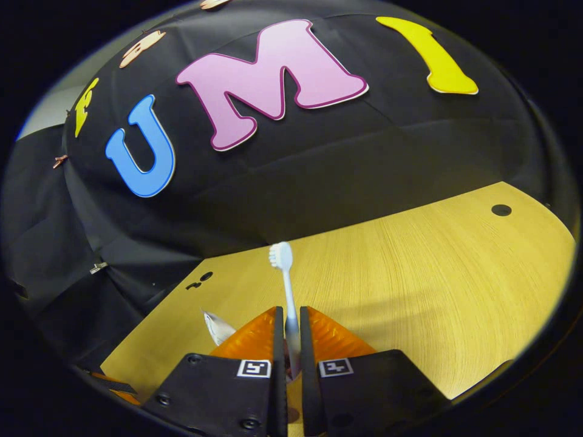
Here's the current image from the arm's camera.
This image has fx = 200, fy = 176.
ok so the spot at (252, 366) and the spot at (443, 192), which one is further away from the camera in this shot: spot at (443, 192)
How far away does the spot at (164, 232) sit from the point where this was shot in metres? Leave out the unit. 0.598
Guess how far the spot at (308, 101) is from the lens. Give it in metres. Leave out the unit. 0.311
